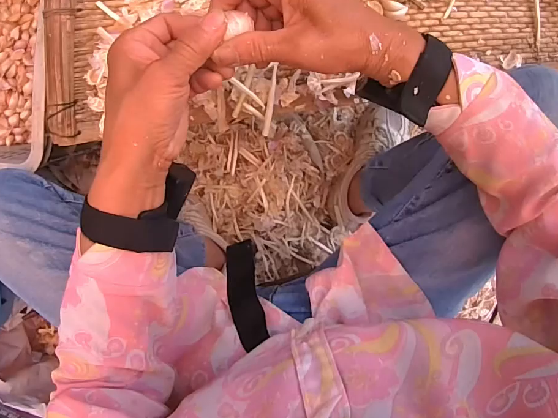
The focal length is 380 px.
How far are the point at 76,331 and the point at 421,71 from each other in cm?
29.5

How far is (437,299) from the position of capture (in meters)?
0.343

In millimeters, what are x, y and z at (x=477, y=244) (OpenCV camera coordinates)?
(188, 36, 320)

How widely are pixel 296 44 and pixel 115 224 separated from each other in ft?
0.523

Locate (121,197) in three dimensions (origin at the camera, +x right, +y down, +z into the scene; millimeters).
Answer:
(-96, -6, 216)

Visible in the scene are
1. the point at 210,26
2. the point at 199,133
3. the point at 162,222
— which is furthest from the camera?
the point at 199,133

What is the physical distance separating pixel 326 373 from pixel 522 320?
17.2cm

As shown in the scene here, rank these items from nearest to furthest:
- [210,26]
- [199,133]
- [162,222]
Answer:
[210,26], [162,222], [199,133]

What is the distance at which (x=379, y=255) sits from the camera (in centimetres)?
35.6

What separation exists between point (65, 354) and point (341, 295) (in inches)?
9.37

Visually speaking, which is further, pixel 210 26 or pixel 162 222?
pixel 162 222

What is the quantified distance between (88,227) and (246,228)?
45.9 centimetres

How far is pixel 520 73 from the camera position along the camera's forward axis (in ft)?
0.938

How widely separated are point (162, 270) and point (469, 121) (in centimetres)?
24.2

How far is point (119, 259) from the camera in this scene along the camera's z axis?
228 mm

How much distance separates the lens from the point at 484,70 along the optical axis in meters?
0.226

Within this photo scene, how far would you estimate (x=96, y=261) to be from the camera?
223mm

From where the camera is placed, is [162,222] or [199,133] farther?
[199,133]

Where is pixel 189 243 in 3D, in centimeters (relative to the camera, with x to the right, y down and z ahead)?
(-13.0, 5.2, 54.4)

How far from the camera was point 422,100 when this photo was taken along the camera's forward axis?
0.222 meters

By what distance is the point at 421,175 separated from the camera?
369 millimetres

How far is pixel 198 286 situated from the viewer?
1.261ft
